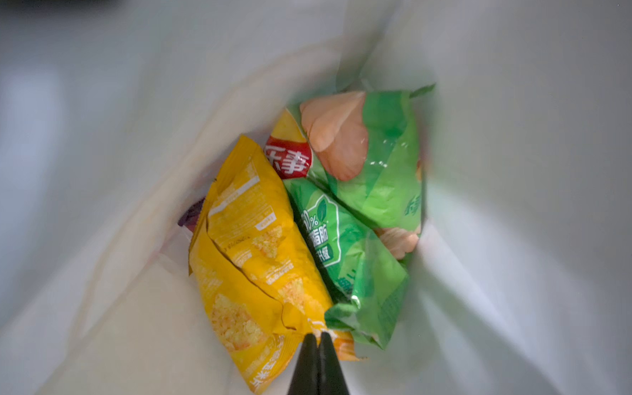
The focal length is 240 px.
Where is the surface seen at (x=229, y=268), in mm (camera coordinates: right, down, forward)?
(-60, 47, 166)

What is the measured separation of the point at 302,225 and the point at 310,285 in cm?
3.7

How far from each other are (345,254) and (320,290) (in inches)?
1.06

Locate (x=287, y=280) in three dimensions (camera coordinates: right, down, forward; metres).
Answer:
(-0.019, 0.052, 0.156)

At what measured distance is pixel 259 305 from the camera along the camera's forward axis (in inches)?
6.36

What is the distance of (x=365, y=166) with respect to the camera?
0.147m

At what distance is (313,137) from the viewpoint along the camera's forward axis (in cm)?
15.5

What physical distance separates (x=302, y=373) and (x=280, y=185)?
11.3 cm

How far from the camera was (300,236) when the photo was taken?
160mm

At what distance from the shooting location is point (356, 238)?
0.147 metres

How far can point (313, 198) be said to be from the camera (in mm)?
158

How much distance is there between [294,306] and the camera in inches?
6.07

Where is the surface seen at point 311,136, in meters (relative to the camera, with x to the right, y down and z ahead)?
(-0.003, -0.036, 0.156)

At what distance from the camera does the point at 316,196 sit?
0.518 ft

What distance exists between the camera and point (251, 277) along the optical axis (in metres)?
0.162
